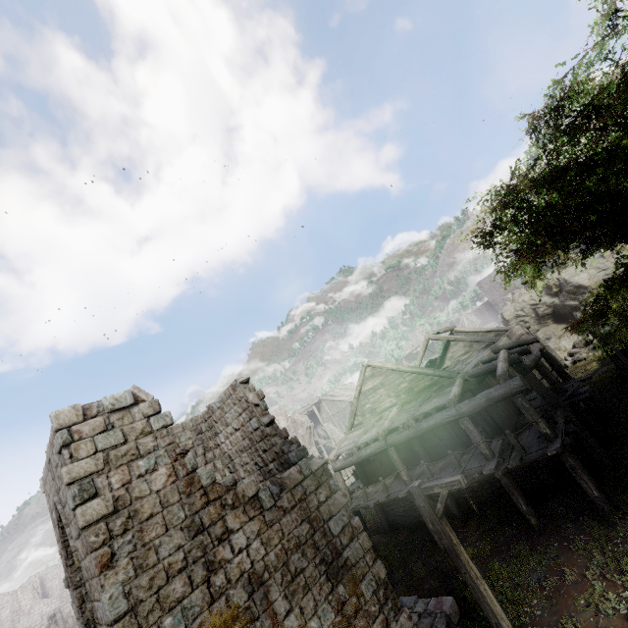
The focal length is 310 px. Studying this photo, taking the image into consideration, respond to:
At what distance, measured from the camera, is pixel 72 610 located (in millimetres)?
30094

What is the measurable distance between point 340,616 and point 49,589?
8217 centimetres

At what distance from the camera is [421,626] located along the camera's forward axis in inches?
388

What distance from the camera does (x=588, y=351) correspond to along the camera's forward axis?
24422 millimetres

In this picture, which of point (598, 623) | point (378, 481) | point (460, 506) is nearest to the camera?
point (598, 623)

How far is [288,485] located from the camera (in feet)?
28.8

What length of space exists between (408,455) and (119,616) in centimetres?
1486

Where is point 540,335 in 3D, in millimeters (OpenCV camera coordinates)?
(23185, 2163, 32188)

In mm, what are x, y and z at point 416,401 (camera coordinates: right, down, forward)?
(5332, 4567, 16328)

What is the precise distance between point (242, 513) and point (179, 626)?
219cm

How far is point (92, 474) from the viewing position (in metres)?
6.52

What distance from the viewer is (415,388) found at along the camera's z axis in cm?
1708

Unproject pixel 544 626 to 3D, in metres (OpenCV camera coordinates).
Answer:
(6.07, 8.24, 8.28)

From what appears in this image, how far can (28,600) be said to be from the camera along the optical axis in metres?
49.9

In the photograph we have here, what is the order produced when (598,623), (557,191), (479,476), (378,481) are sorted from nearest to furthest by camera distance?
(557,191), (598,623), (479,476), (378,481)

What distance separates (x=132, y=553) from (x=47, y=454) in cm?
410

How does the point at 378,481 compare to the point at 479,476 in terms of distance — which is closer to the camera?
the point at 479,476

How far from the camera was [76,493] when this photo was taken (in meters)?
6.17

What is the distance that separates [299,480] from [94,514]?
4.91 metres

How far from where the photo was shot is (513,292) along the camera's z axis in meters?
55.4

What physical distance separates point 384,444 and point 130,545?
1209 centimetres

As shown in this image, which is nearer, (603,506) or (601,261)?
(603,506)

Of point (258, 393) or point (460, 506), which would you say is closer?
point (258, 393)
